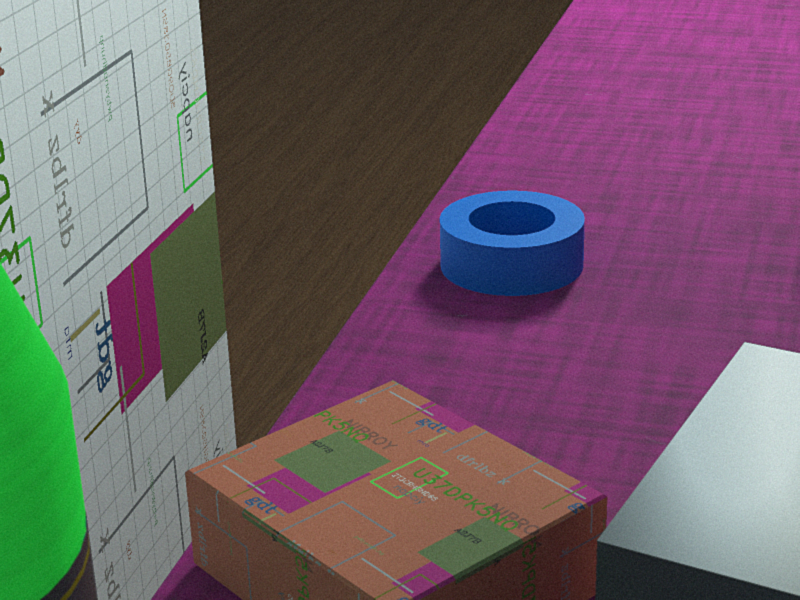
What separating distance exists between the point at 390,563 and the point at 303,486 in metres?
0.04

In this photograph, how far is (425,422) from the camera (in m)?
0.44

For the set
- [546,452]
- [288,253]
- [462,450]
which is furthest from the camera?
[288,253]

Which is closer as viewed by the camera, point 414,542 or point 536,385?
point 414,542

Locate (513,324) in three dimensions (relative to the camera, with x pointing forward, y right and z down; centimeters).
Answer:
(55.7, 3.9, 0.8)

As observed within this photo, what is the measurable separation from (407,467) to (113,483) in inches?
31.36

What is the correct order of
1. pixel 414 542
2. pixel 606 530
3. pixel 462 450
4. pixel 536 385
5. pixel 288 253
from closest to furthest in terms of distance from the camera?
pixel 606 530 → pixel 414 542 → pixel 462 450 → pixel 536 385 → pixel 288 253

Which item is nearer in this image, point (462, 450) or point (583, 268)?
point (462, 450)

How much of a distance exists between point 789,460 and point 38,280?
2.586ft

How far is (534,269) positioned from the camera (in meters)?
0.57

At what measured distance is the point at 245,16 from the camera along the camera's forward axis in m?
4.12

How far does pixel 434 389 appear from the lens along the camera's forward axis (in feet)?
1.70

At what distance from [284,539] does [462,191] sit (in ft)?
0.98

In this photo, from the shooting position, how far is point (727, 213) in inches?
25.17

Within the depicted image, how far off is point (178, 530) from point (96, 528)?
0.508 feet

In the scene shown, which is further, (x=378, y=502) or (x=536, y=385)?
(x=536, y=385)

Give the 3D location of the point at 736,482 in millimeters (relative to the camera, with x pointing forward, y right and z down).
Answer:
(312, 65, 35)

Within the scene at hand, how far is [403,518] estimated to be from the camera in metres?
0.40

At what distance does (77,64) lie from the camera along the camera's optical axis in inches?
41.88

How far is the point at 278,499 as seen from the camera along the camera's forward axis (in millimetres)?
407

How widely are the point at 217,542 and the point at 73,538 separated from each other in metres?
0.18

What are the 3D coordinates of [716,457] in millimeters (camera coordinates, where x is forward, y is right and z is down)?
(320, 63, 31)

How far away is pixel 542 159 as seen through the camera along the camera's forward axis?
0.70 m
